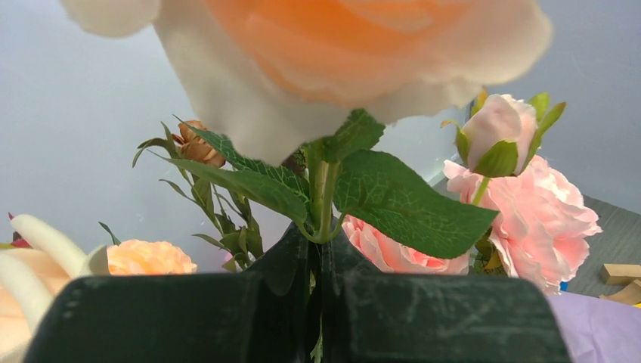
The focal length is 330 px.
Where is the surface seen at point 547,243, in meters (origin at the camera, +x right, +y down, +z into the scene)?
(0.098, 0.027, 0.140)

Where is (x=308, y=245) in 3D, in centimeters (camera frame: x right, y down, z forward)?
(-0.4, 2.1, 10.7)

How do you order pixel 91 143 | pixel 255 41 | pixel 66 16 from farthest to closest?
pixel 91 143
pixel 66 16
pixel 255 41

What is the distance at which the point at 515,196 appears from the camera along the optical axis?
0.145 m

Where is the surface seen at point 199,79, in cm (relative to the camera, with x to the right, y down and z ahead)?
(-2.3, -2.0, 6.3)

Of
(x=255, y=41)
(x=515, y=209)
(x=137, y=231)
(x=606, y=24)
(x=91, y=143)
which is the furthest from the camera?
(x=606, y=24)

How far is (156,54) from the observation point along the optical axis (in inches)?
15.10

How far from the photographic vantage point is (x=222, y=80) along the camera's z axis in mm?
62

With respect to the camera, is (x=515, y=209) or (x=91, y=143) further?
(x=91, y=143)

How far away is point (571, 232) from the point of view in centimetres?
14.2

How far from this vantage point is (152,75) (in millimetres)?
390

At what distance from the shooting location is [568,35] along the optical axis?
24.43 inches

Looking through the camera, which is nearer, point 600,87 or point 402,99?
point 402,99

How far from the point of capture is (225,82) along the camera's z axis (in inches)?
2.46

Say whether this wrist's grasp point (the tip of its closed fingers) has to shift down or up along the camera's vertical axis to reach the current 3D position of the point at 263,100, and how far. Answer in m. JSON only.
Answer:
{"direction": "up", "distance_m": 0.034}

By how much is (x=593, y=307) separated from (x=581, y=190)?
33.9 centimetres

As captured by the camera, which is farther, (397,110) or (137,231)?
(137,231)

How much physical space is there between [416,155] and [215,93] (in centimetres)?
75.7

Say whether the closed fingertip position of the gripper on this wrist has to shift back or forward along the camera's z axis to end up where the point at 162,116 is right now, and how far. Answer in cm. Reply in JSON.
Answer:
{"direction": "forward", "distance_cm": 26.5}

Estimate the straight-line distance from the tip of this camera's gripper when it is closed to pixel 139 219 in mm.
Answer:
387

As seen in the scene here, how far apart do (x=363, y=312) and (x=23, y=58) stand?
430mm

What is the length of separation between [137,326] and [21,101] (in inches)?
16.71

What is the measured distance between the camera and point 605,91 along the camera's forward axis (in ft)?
2.019

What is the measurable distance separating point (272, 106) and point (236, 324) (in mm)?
41

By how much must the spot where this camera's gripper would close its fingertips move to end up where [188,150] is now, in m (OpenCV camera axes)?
(-0.097, -0.042, 0.097)

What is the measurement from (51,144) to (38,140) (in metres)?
0.011

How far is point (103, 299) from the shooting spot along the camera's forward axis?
3.2cm
